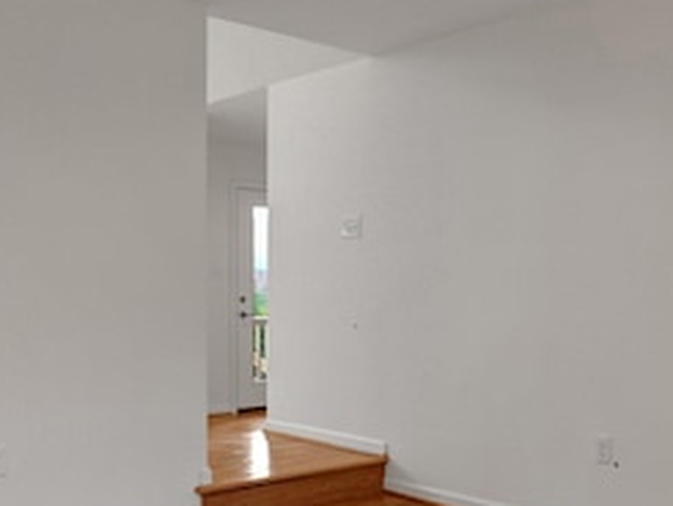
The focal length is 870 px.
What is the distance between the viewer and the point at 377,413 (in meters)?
5.16

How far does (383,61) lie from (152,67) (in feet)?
5.01

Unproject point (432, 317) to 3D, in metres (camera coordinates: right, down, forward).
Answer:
(0.55, 0.36, 4.83)

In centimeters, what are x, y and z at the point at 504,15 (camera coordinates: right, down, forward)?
(88, -123, 446)

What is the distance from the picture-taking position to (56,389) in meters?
3.98

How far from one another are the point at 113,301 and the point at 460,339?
5.84 ft

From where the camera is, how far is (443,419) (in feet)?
15.6

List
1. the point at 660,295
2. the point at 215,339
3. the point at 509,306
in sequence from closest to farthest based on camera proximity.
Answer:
the point at 660,295 < the point at 509,306 < the point at 215,339

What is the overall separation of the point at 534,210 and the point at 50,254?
226 cm

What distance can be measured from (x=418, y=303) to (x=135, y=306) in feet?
5.15

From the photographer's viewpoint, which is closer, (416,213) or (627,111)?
(627,111)

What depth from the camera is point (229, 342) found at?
304 inches

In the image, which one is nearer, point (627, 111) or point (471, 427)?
point (627, 111)

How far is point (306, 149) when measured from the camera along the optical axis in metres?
5.79

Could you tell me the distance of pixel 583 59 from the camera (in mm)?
4098

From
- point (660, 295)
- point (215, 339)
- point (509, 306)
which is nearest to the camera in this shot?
point (660, 295)

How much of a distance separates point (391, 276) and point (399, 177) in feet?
1.91

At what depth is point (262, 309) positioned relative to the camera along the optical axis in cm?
789

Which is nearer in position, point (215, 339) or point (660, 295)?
point (660, 295)

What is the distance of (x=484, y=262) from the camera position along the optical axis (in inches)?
179

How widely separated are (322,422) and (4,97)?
2744 mm

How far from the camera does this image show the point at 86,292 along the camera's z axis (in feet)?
13.4

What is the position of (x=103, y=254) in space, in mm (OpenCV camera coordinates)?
(-1040, 12, 4125)
